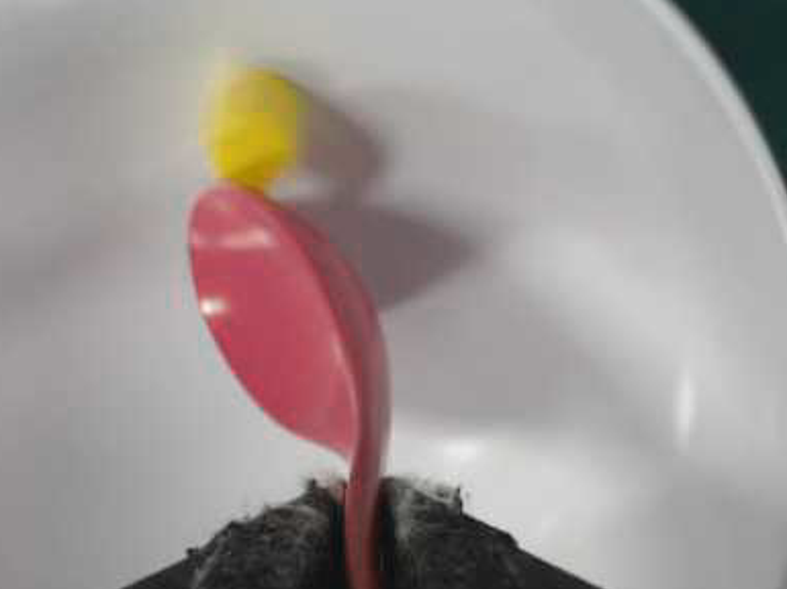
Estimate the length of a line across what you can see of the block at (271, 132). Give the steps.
Actual size ~ 1.8 cm
Opposite edges: (208, 113), (310, 144)
Size in pixels = sqrt((310 - 208)**2 + (144 - 113)**2) = 107 px
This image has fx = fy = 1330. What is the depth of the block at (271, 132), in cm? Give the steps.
Distance = focal length * actual size / size in pixels = 1330 * 1.8 / 107 = 22.4 cm
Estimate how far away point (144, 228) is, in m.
0.233
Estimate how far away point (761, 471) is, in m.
0.178
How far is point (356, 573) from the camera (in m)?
0.130
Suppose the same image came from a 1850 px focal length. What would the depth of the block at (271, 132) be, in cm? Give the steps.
Distance = focal length * actual size / size in pixels = 1850 * 1.8 / 107 = 31.1 cm
